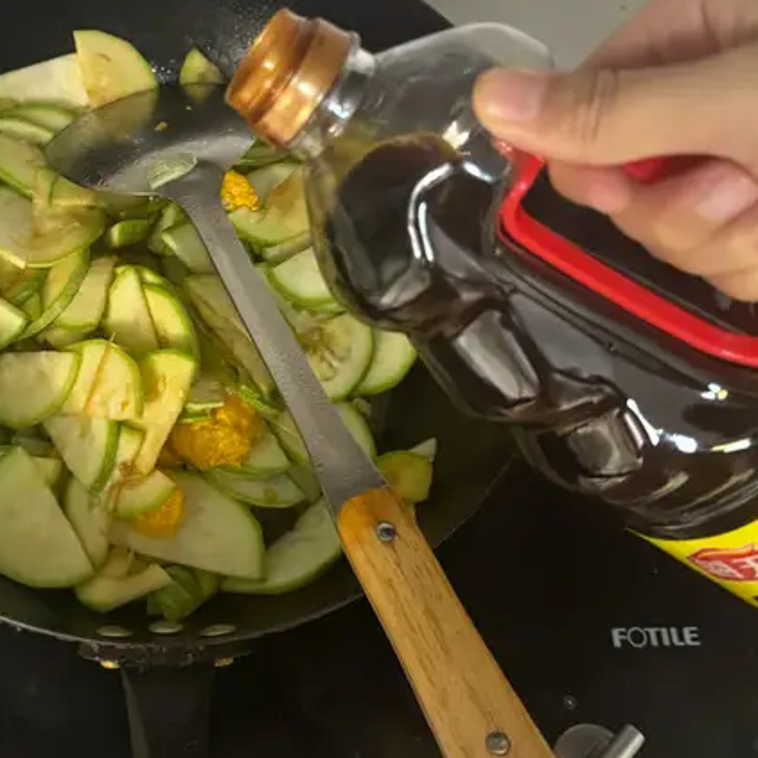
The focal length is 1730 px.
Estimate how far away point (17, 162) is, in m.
0.78
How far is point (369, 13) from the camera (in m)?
0.76
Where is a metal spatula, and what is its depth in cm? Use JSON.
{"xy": [358, 496], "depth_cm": 58.9}
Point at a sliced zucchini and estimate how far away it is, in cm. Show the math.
Location: (205, 534)
Edges: (115, 525), (263, 543)
Size in pixels = √((263 − 115)² + (543 − 525)²) = 149 px
Real size ≈ 6.1 cm
Distance from the camera = focal length × real size / size in pixels = 1730 × 6.1 / 149 = 70.8 cm
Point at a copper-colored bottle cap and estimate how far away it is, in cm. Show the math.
Location: (288, 74)
Edges: (252, 130), (324, 18)
Size in pixels = √((324 − 252)² + (130 − 18)²) = 133 px
Real size ≈ 4.0 cm
Distance from the camera = focal length × real size / size in pixels = 1730 × 4.0 / 133 = 52.0 cm
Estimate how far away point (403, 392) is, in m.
0.77
